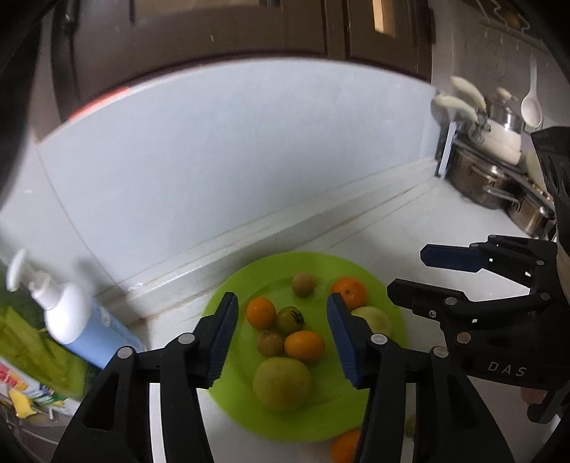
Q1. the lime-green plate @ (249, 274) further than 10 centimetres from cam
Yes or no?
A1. yes

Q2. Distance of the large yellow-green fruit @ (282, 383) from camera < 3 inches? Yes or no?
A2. no

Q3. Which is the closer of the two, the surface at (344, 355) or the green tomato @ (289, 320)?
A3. surface at (344, 355)

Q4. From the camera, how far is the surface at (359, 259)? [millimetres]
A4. 295

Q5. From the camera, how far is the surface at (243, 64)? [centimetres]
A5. 15.1

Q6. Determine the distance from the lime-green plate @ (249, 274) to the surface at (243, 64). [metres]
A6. 0.233

